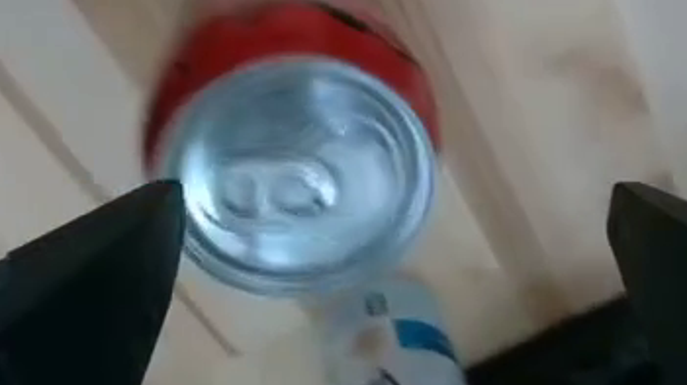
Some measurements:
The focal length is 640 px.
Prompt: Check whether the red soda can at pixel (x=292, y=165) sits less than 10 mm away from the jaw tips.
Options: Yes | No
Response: No

